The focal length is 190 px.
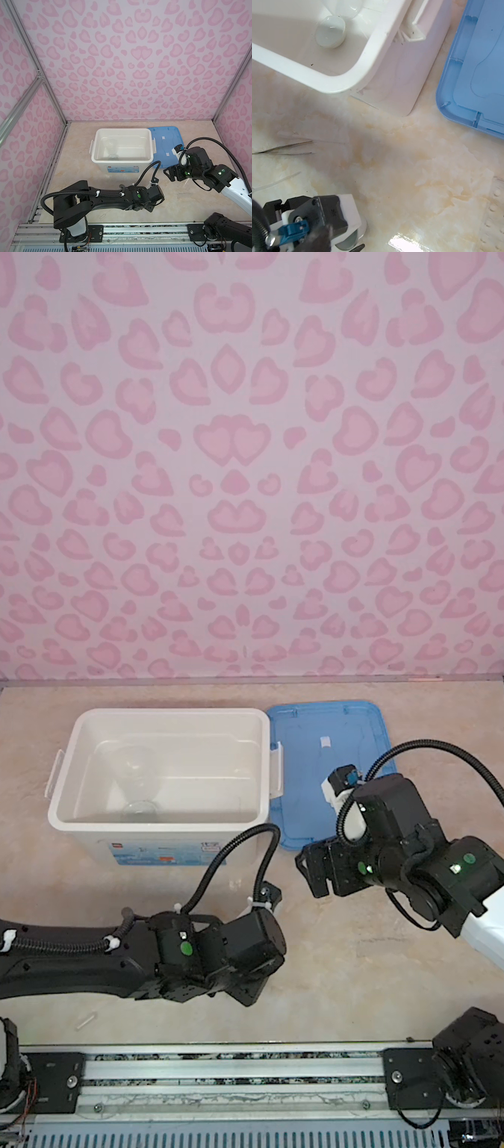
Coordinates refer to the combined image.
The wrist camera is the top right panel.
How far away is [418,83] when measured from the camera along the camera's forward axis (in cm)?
27.7

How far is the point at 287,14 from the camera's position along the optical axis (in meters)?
0.39

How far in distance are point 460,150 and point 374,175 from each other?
140mm

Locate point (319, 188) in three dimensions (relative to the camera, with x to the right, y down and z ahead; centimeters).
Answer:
(-9.4, 9.9, 35.1)

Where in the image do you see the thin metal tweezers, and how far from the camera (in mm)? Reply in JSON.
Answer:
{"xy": [283, 148], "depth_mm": 406}

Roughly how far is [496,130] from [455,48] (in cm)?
14.0

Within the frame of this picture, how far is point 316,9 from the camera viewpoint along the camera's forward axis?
0.43 metres

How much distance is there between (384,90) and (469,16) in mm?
211

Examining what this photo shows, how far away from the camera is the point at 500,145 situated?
23.5 centimetres

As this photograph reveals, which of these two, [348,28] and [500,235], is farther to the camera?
[348,28]

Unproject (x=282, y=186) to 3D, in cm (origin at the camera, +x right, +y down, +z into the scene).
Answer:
(-16.5, 10.2, 38.6)

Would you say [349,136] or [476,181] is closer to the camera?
[476,181]

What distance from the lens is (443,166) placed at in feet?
0.87

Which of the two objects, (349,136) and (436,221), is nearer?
(436,221)

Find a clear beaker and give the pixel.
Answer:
(347,1)

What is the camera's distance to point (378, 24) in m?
0.15

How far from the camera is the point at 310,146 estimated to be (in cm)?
37.9

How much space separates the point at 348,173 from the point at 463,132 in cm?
19.7

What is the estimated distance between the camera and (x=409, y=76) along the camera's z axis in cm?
23.8
